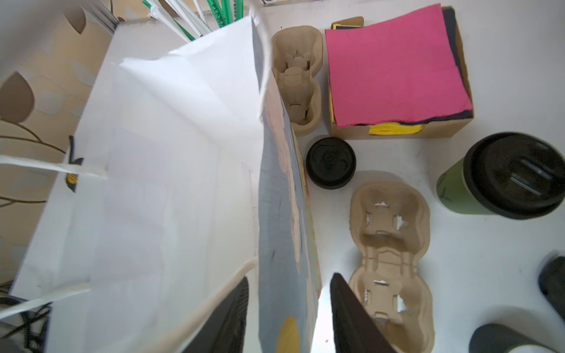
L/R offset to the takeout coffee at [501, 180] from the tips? My estimate is 22.2 cm right.
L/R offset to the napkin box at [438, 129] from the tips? My estimate is 24.3 cm right.
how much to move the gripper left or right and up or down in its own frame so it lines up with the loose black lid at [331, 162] To line the gripper up with the loose black lid at [331, 162] in its own frame, it should move 7.6 cm right and 5.2 cm down.
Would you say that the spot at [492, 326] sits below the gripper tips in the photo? Yes.
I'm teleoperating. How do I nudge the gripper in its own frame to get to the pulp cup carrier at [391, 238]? Move the gripper 16.5 cm right, 14.2 cm down and 17.2 cm forward.
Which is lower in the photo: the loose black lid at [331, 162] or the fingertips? In the photo, the fingertips appear lower than the loose black lid at [331, 162].
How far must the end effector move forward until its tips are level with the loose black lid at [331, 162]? About 24.8 cm along the axis.
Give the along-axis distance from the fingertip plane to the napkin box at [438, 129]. 24.8 cm or so.
